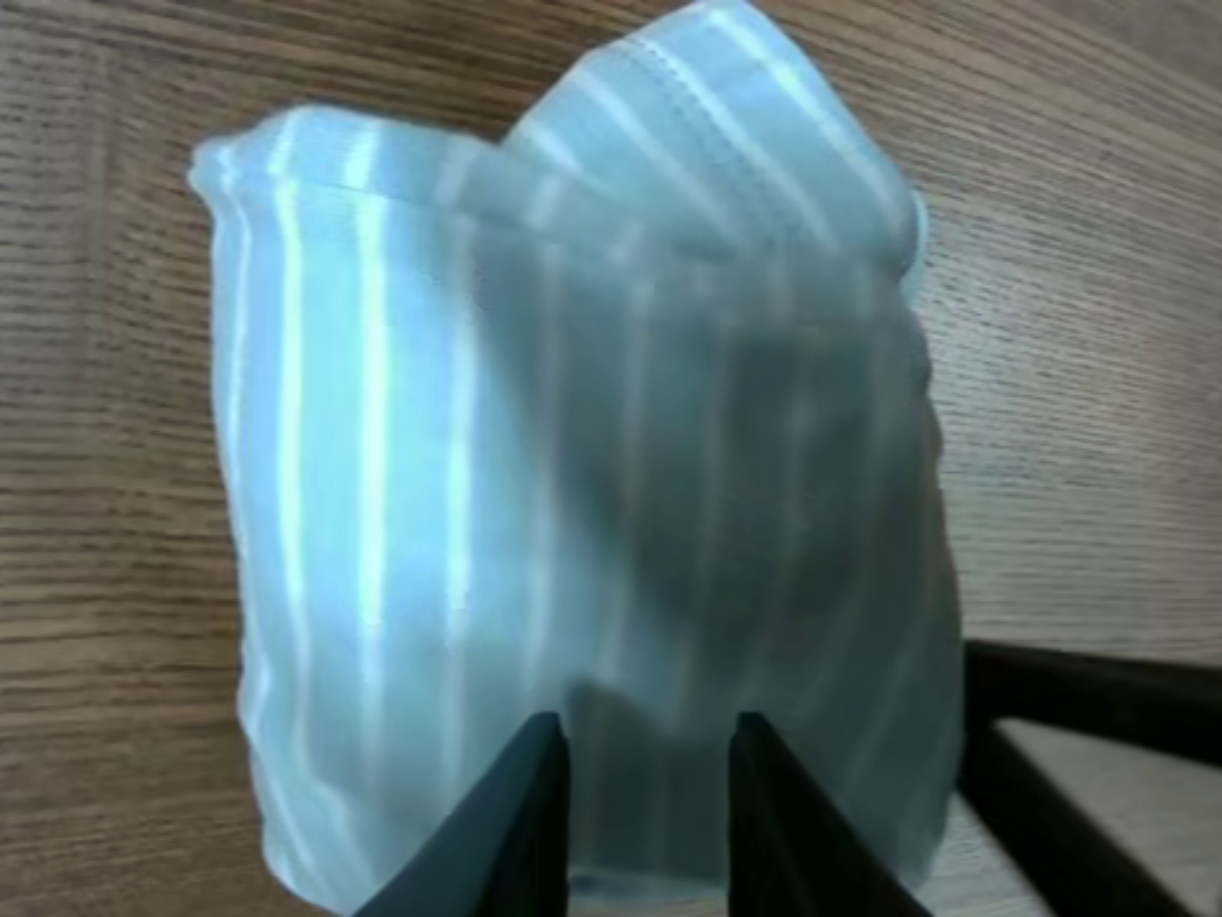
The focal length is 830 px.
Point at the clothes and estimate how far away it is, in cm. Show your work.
Pixel: (581, 431)
Endpoints: (229, 494), (939, 434)
Apparent span = sqrt((939 - 229)^2 + (494 - 434)^2) = 713 px
Real span: about 9.1 cm
Depth = focal length * real span / apparent span = 830 * 9.1 / 713 = 10.6 cm
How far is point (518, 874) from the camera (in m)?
0.065
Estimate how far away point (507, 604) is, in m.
0.099
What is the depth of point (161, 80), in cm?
11.3
